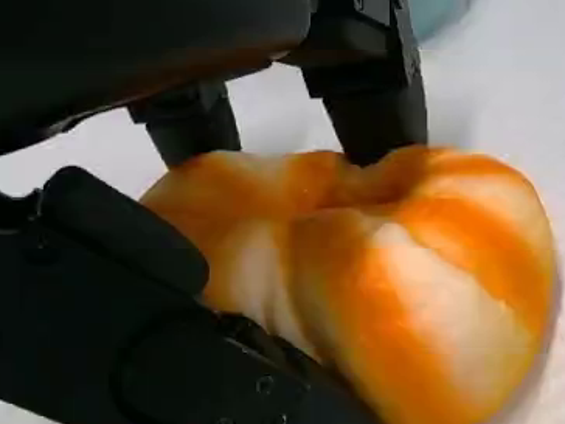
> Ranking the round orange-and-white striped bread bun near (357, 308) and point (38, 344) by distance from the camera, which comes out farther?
The round orange-and-white striped bread bun near (357, 308), by depth.
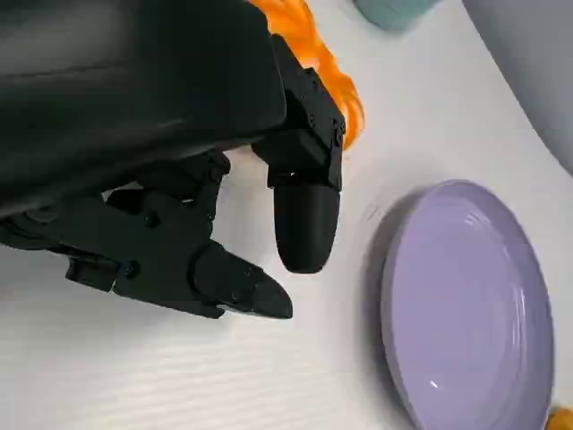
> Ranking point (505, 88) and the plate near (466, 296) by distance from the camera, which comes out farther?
Point (505, 88), by depth.
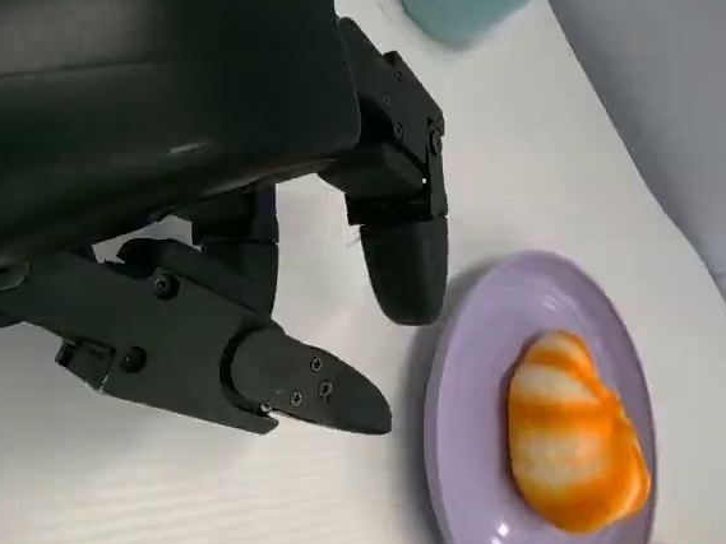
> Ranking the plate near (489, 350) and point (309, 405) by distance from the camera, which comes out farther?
The plate near (489, 350), by depth.
